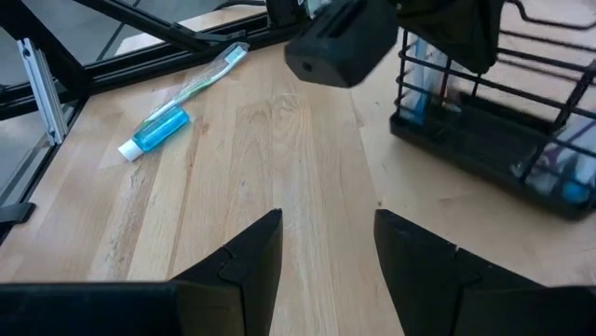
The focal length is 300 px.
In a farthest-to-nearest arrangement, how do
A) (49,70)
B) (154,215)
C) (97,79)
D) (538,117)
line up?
(97,79)
(49,70)
(154,215)
(538,117)

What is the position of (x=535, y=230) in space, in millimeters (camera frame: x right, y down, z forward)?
(168, 43, 211)

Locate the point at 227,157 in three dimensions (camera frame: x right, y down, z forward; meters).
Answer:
(-0.080, -0.013, 0.334)

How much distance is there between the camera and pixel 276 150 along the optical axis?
321mm

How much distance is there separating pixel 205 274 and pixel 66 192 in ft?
1.34

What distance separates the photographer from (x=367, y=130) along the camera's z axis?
0.31 meters

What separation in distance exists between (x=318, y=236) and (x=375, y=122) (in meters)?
0.14

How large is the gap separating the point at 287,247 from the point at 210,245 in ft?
0.24

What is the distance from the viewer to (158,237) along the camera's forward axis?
0.29m

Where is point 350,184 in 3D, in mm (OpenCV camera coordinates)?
(47, 14, 272)

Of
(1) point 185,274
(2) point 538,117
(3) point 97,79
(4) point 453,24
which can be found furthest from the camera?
(3) point 97,79

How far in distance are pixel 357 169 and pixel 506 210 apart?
120 mm

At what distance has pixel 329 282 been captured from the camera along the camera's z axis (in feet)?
0.74

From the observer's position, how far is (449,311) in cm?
6.2

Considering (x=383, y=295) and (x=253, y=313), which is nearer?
(x=253, y=313)

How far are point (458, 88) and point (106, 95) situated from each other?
52.0cm

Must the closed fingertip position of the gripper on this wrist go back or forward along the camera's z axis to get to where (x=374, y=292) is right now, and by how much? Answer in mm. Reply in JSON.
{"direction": "forward", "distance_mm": 104}

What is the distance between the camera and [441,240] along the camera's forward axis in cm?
7.9

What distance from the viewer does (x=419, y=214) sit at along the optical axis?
0.784 ft

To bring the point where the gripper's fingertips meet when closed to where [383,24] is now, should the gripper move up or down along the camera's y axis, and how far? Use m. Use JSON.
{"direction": "up", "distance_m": 0.079}

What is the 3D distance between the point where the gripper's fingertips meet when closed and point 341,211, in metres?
0.15

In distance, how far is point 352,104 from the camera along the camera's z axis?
33.4 cm

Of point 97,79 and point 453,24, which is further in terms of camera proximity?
point 97,79

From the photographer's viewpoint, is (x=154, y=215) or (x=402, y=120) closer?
(x=402, y=120)

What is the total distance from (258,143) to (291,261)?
0.475 feet

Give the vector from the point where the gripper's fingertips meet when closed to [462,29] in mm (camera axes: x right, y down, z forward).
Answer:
(78, -94, 52)

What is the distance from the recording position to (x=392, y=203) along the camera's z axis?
250 millimetres
